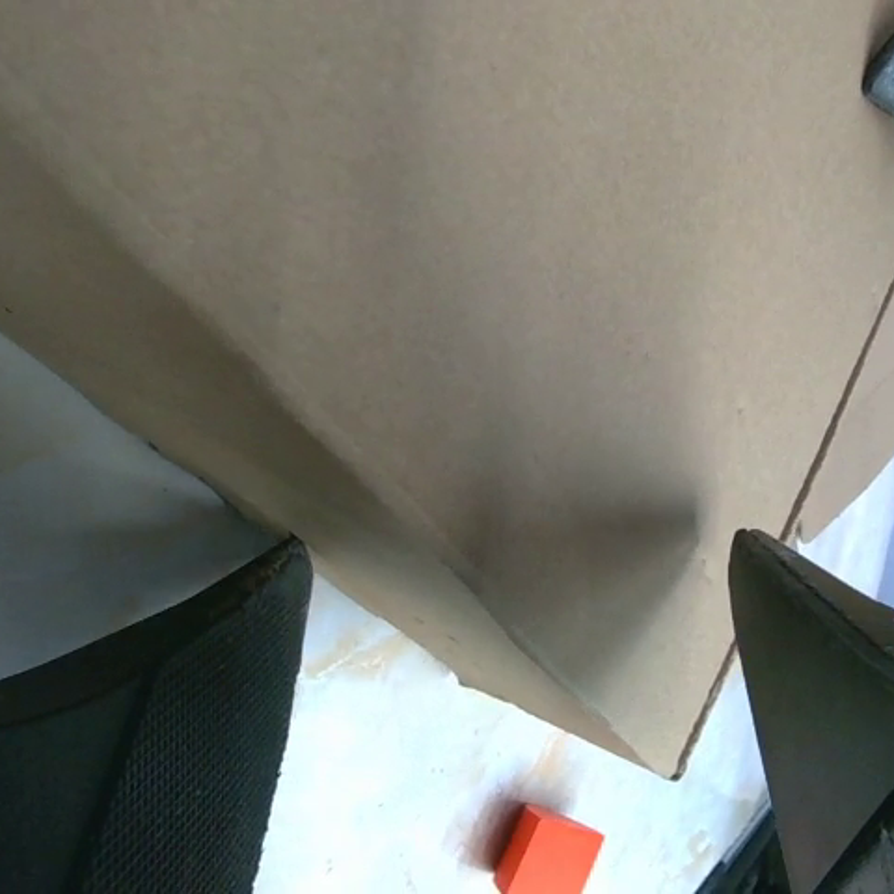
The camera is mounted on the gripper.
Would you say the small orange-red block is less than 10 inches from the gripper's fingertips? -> yes
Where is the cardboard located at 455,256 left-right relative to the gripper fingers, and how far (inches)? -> 0.3 to the left
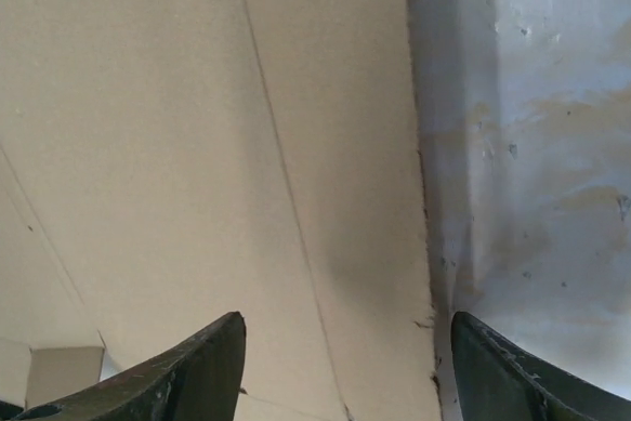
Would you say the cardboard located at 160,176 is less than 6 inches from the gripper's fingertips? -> yes
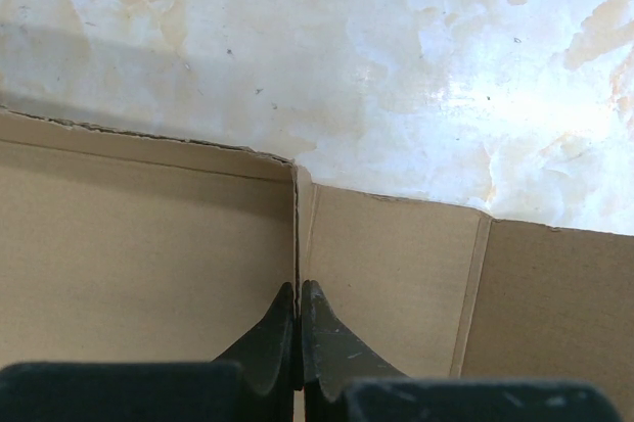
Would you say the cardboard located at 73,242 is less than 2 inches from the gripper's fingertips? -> no
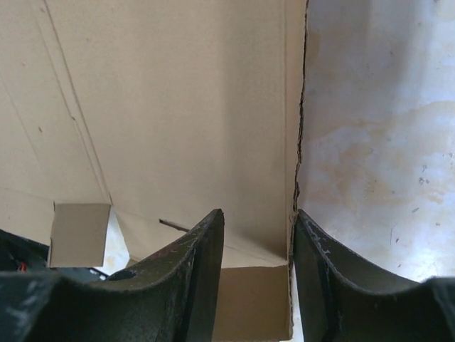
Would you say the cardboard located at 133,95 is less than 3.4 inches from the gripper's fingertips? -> no
